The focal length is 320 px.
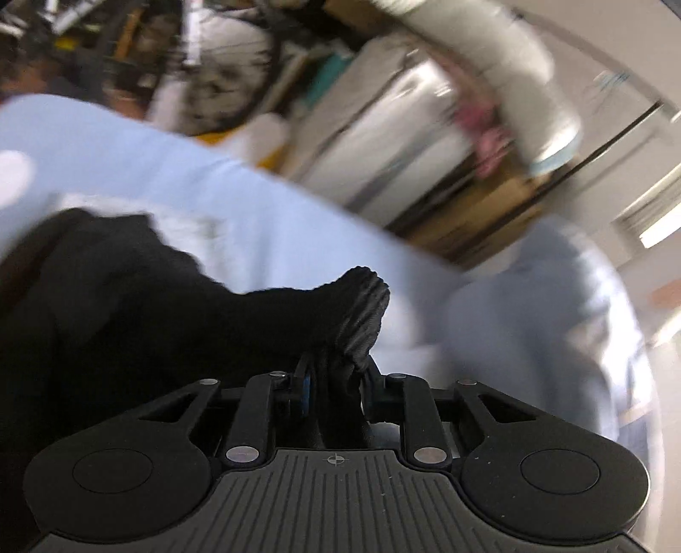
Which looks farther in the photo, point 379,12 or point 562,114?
point 379,12

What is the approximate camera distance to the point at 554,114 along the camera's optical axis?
1.801 ft

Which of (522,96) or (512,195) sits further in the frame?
(512,195)

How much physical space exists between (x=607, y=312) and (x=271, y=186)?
2.217 feet

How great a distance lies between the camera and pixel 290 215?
478mm

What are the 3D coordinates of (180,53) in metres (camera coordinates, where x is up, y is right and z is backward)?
(0.764, -0.514, -0.744)

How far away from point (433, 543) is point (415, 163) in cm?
88.5

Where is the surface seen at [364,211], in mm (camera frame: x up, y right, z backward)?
(230, 80, -958)

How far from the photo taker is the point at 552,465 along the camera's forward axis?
0.048 metres

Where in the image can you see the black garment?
(358, 306)

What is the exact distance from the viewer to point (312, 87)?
1030 millimetres

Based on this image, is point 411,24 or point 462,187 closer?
point 411,24

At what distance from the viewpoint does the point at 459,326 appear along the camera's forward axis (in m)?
0.584

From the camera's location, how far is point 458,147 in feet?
2.520

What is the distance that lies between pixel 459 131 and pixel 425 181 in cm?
19.2

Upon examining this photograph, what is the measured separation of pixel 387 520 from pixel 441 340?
1.853ft

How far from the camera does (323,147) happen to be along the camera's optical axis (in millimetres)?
796

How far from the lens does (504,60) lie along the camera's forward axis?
58.7 cm
